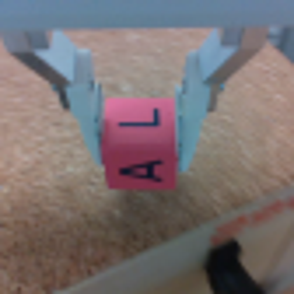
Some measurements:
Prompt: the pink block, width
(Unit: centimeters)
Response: That'd be about 3.5cm.

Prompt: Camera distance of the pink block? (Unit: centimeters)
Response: The pink block sits about 18.6cm away.

